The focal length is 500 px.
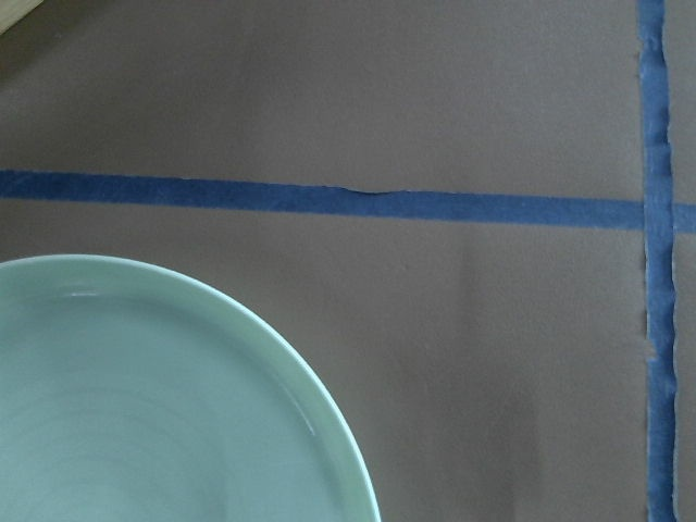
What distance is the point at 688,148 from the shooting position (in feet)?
0.560

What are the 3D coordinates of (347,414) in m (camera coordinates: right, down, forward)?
(0.000, 0.050, 0.166)

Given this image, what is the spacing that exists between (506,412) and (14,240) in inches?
6.97

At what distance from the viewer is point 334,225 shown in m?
0.172

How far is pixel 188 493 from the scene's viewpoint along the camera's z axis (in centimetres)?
15.9

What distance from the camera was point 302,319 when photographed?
0.169 metres

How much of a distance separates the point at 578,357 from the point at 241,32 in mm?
161

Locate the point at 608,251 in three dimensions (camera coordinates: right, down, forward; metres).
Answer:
(0.087, -0.004, 0.169)

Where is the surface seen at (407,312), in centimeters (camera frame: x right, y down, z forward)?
(2.0, 1.7, 16.8)

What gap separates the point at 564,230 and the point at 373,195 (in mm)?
65

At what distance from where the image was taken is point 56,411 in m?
0.162

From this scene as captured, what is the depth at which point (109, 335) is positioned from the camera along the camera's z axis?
0.530ft

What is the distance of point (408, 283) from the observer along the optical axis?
0.555 feet

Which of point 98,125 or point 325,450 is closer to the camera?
point 325,450

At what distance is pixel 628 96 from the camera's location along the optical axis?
17.4cm

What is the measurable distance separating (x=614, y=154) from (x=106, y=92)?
0.179 meters

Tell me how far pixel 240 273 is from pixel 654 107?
0.153 meters

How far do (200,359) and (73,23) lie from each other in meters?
0.131

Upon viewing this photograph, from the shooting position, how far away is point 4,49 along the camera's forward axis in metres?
0.182
